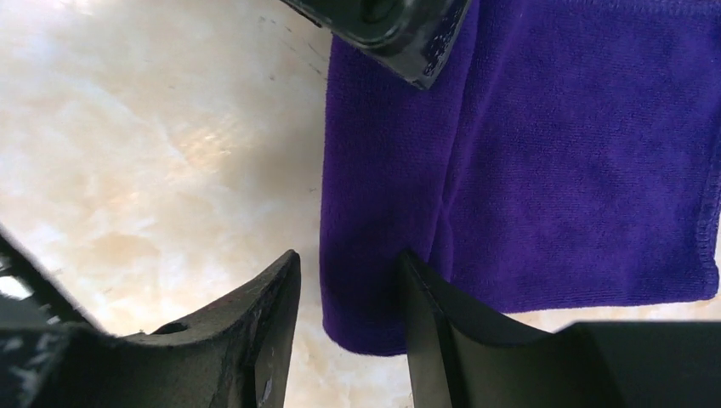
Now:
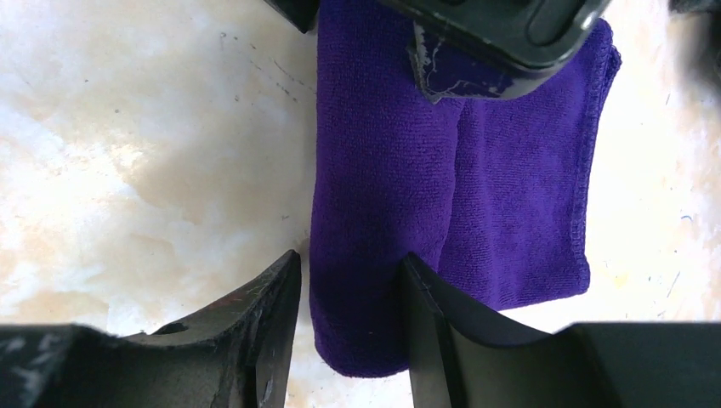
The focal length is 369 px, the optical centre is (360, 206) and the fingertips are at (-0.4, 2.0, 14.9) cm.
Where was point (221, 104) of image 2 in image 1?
[257, 82]
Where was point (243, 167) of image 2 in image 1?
[275, 139]
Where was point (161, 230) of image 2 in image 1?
[202, 192]
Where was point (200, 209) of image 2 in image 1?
[235, 175]
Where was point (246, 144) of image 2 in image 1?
[279, 118]
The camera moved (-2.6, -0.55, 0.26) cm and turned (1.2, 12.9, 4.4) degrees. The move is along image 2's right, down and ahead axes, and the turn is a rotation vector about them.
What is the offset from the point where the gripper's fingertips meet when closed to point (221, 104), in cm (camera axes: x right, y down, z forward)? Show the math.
Same point in image 1: (257, 82)
Lens distortion: small
Without the rotation = (257, 82) rotated by (-1.2, -12.9, -4.4) degrees = (151, 91)
Disparity in x = 151 − 221 = -70 px
Pixels from centre = 151 − 360 = -209 px
Depth = (focal length × move right − pixels from centre × move ahead) / disparity = (369 × (-2.6) − (-209) × 0.26) / (-70) = (-959.4 − (-54.34)) / (-70) = -905.06 / (-70) = 12.9 cm
Right of the camera = (x − centre x) × depth / focal length = (221 − 360) × 12.9 / 369 = -4.9 cm
Down from the camera = (y − centre y) × depth / focal length = (104 − 206) × 12.9 / 369 = -3.6 cm
From the fingertips = (right, down, depth) − fingertips = (-4.9, -3.6, 12.9) − (-0.4, 2.0, 14.9) = (-4.5, -5.6, -2.0) cm
Is that point where the fingertips would close? no
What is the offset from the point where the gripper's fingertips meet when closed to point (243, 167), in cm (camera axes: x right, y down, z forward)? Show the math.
Same point in image 1: (275, 139)
Lens distortion: small
Without the rotation = (275, 139) rotated by (-1.2, -12.9, -4.4) degrees = (176, 152)
Disparity in x = 176 − 243 = -67 px
Pixels from centre = 176 − 360 = -184 px
Depth = (focal length × move right − pixels from centre × move ahead) / disparity = (369 × (-2.6) − (-184) × 0.26) / (-67) = (-959.4 − (-47.84)) / (-67) = -911.56 / (-67) = 13.6 cm
Right of the camera = (x − centre x) × depth / focal length = (243 − 360) × 13.6 / 369 = -4.3 cm
Down from the camera = (y − centre y) × depth / focal length = (167 − 206) × 13.6 / 369 = -1.4 cm
From the fingertips = (right, down, depth) − fingertips = (-4.3, -1.4, 13.6) − (-0.4, 2.0, 14.9) = (-3.9, -3.4, -1.3) cm
Is that point where the fingertips would close? no
